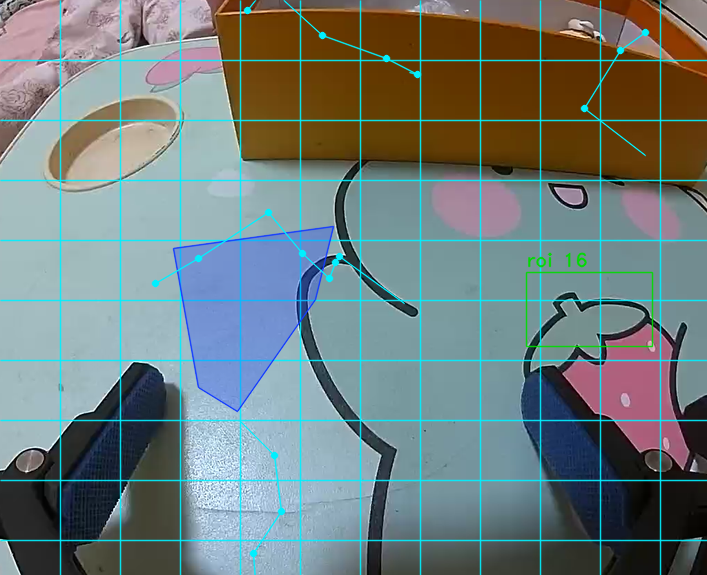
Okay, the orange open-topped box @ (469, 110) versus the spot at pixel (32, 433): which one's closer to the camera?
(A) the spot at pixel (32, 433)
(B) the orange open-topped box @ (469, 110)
(A) the spot at pixel (32, 433)
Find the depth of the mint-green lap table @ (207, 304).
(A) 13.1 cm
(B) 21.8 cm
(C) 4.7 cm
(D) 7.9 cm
(A) 13.1 cm
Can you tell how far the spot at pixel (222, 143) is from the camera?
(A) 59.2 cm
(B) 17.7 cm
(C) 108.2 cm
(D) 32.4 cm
(B) 17.7 cm
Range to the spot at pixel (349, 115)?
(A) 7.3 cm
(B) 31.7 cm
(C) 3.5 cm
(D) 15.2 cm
(D) 15.2 cm
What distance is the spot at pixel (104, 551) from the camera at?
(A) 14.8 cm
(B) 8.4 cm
(B) 8.4 cm
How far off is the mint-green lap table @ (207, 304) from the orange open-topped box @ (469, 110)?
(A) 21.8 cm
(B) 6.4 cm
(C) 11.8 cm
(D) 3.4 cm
(C) 11.8 cm
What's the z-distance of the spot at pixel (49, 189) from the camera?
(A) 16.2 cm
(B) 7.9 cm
(A) 16.2 cm
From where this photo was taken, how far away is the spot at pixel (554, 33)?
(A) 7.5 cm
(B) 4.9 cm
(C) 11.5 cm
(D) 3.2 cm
(C) 11.5 cm
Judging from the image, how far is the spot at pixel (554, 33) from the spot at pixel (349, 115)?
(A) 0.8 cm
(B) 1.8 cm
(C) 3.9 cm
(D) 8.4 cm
(D) 8.4 cm
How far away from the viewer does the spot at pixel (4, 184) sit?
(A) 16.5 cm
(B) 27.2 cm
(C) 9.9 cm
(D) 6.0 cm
(A) 16.5 cm
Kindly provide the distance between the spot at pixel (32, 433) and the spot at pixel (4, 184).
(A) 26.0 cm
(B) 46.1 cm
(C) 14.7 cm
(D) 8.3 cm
(C) 14.7 cm
